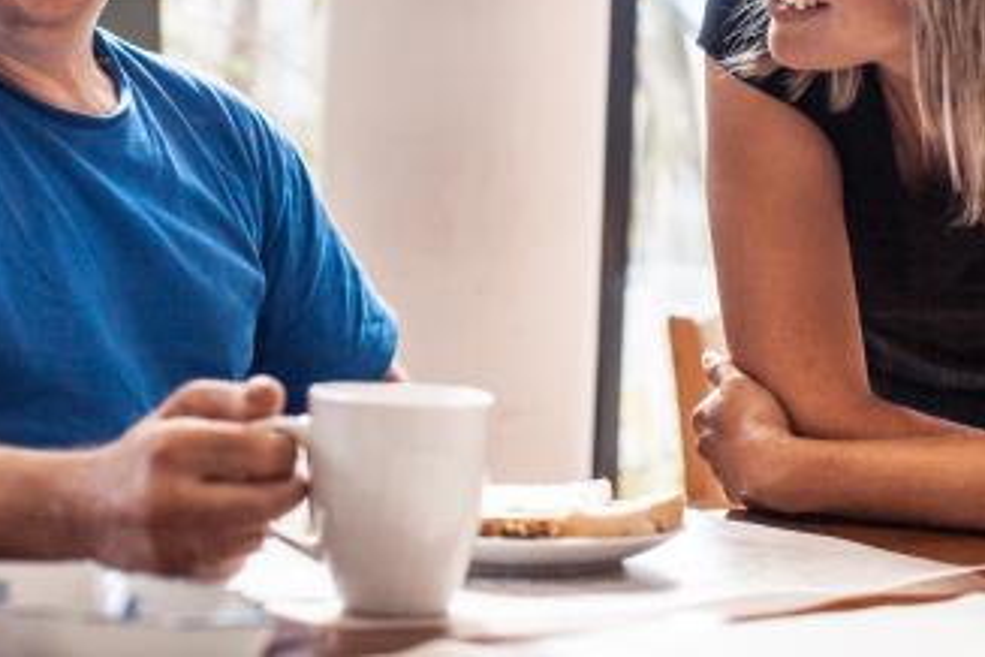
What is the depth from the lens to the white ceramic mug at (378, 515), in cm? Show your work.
Opposite edges: (390, 382), (390, 619)
Real span across the view ≈ 10.6 cm
Span in pixels = 619 - 382 = 237 px
Focal length ≈ 2380 px
Depth = focal length · real span / span in pixels = 2380 · 10.6 / 237 = 106.4 cm
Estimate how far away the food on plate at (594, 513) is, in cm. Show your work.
Opposite edges: (480, 512), (684, 508)
Real span across the view ≈ 10.6 cm
Span in pixels = √((684 - 480)² + (512 - 508)²) = 204 px
Depth = focal length · real span / span in pixels = 2380 · 10.6 / 204 = 123.7 cm
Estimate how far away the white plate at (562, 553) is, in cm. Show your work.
Opposite edges: (474, 542), (677, 535)
Real span across the view ≈ 10.3 cm
Span in pixels = √((677 - 474)² + (542 - 535)²) = 203 px
Depth = focal length · real span / span in pixels = 2380 · 10.3 / 203 = 120.8 cm
